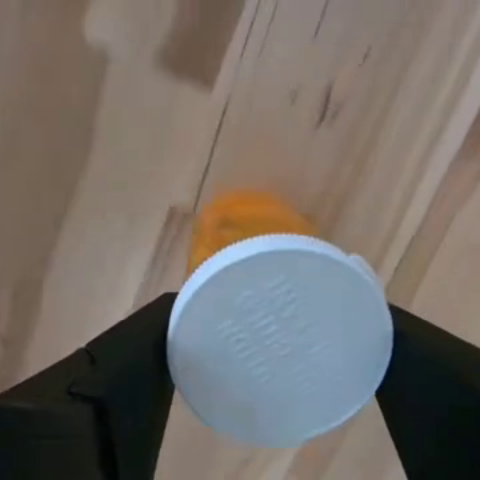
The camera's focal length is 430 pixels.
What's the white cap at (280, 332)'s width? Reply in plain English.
The white cap at (280, 332) has a width of 0.045 m.

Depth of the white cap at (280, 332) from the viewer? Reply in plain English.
Along the camera's viewing axis, the white cap at (280, 332) is 0.085 m out.

